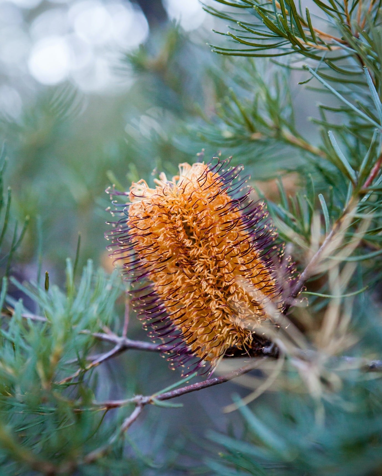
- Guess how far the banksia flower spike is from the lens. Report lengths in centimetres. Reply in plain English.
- Somewhere near 21.6 centimetres.
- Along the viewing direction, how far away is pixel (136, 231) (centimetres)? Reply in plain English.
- It's roughly 22.7 centimetres from the lens.
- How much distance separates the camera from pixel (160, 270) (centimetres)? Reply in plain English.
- It's 22.3 centimetres away.
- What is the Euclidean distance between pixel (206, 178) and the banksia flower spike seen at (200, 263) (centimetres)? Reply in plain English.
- My estimate is 3.9 centimetres.
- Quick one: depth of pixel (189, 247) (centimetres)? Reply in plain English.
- Roughly 22.0 centimetres.
